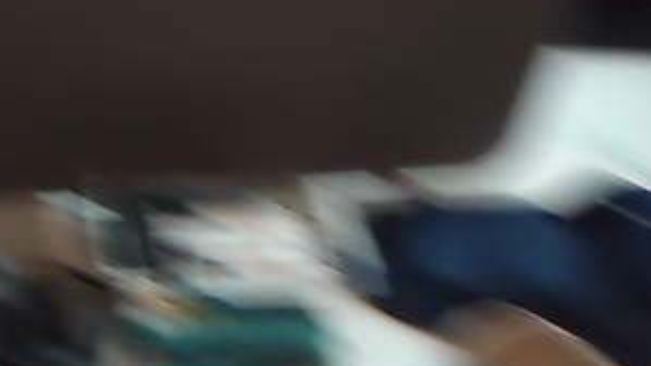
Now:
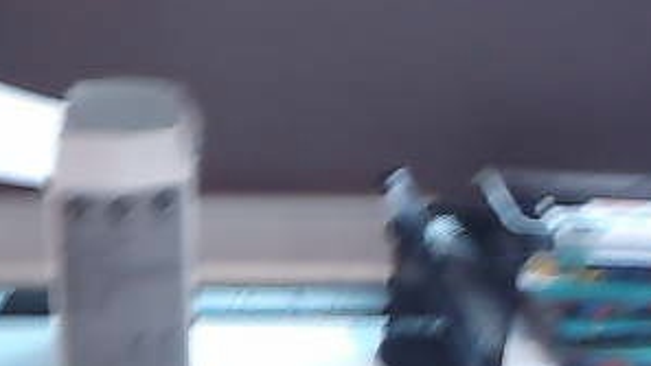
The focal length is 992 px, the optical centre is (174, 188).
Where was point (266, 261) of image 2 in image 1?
out of view
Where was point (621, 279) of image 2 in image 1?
[210, 303]
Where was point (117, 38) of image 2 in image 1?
out of view
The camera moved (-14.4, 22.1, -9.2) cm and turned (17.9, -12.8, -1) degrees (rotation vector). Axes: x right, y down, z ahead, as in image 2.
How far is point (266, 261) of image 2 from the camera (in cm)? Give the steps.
Same point in image 1: out of view, so can't triangulate
Depth ≈ 80.8 cm
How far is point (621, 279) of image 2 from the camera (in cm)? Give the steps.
Same point in image 1: (210, 303)
Lens distortion: small
With the camera's turn undone = (210, 303) rotated by (-17.9, 12.8, 1) degrees = (449, 655)
Disparity in y = 655 − 279 = 376 px
Pixels from centre = 655 − 188 = 467 px
Depth = (focal length × move down − pixels from centre × move ahead) ÷ disparity = (992 × 22.1 − 467 × (-9.2)) ÷ 376 = (21923.2 − (-4296.4)) ÷ 376 = 26219.6 ÷ 376 = 69.7 cm
